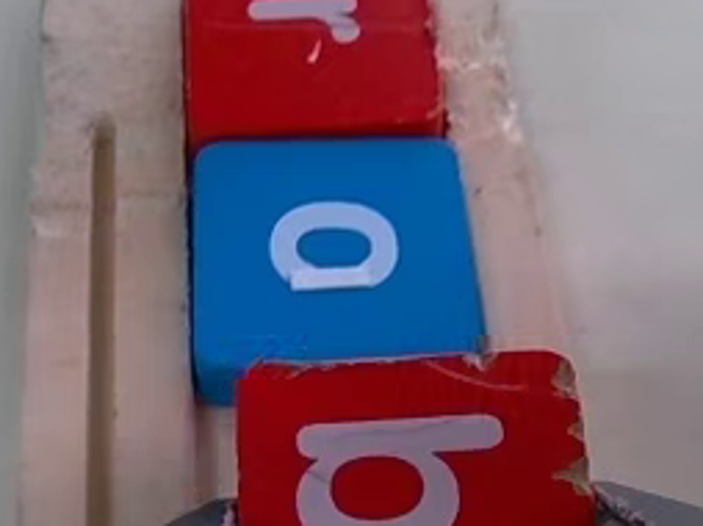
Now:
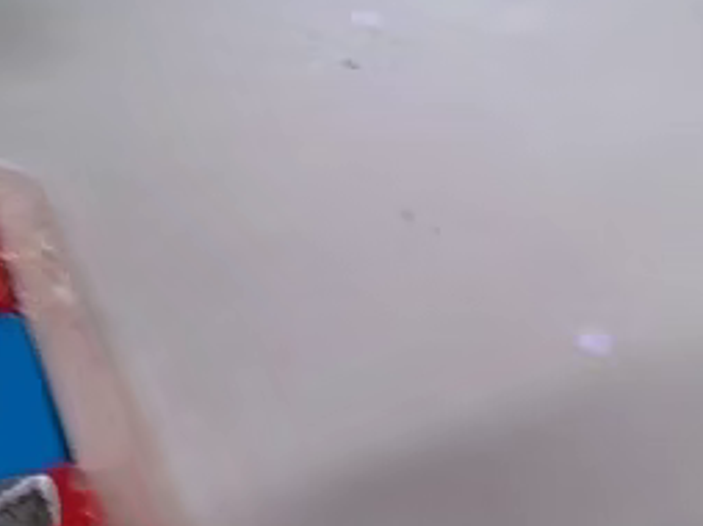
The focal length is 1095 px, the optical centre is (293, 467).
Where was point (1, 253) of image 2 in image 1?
[440, 56]
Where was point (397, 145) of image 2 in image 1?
out of view
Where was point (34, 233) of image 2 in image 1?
[483, 40]
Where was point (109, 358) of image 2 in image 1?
[543, 228]
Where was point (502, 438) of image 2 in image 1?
out of view
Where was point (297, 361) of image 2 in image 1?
out of view
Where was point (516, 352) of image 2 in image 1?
out of view
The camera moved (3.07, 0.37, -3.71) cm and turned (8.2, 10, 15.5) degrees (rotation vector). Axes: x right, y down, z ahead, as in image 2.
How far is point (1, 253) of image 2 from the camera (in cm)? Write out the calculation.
Match in image 1: (440, 56)
Lens distortion: small
With the camera's turn undone = (440, 56) rotated by (-8.2, -10, -15.5) degrees = (158, 228)
Parallax in x = 158 - 1 = 157 px
Pixels from centre = 158 - 293 = -135 px
Depth = (focal length * move right - pixels from centre * move ahead) / parallax = (1095 * 3.07 - (-135) * (-3.71)) / 157 = (3361.65 - 500.85) / 157 = 2860.8 / 157 = 18.2 cm
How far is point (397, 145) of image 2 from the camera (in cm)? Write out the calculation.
Match in image 1: out of view, so can't triangulate
Depth ~ 20.9 cm
